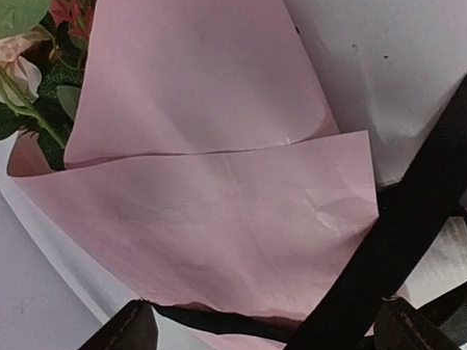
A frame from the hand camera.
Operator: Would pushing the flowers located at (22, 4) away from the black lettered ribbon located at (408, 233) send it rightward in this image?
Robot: no
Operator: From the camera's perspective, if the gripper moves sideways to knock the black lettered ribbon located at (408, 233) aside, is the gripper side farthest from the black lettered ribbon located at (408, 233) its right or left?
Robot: left
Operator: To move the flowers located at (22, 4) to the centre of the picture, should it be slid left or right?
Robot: right
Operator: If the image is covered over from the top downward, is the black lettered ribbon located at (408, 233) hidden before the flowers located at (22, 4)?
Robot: no
